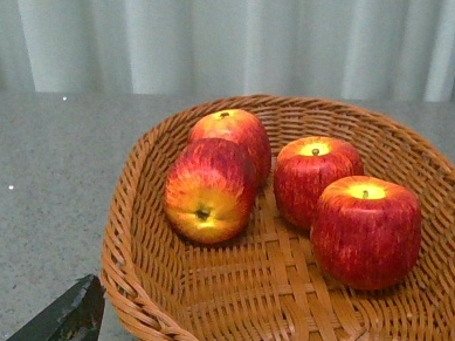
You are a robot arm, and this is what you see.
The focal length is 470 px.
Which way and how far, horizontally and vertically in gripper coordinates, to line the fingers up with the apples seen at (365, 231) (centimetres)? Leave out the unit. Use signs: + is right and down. (6.0, 9.1)
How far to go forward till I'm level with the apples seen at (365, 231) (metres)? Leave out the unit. 0.146
